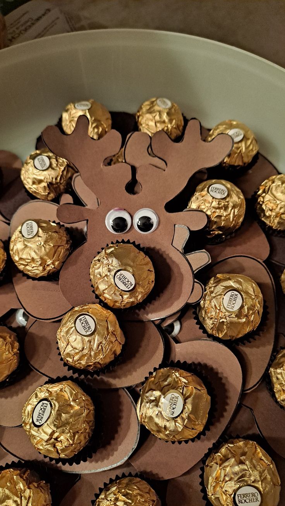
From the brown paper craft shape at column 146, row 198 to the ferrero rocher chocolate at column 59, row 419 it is 10.7 cm.
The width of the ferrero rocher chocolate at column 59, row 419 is 3.0 cm.
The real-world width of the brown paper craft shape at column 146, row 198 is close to 8.8 cm.
